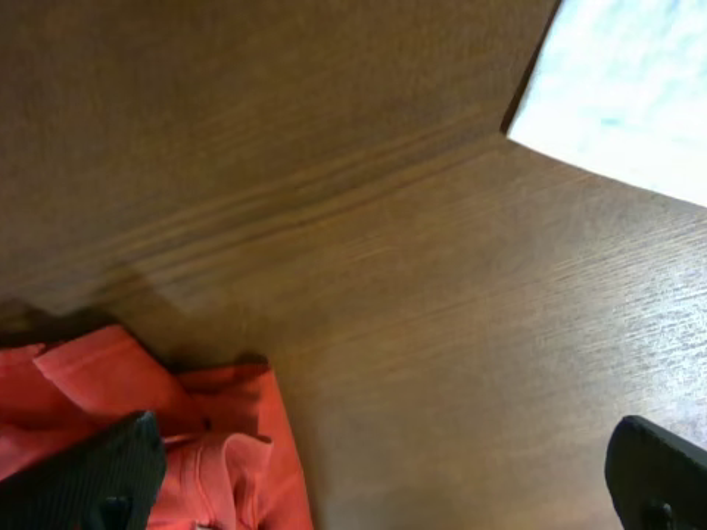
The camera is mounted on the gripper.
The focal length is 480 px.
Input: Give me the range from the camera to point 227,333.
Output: Roughly 0.292 metres from the viewpoint.
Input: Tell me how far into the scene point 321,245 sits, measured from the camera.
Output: Somewhere near 0.268 metres.
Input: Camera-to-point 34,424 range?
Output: It's roughly 0.287 metres from the lens.
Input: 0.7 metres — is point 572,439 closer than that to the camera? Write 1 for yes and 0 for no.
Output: 1
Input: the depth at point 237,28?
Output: About 0.240 metres.
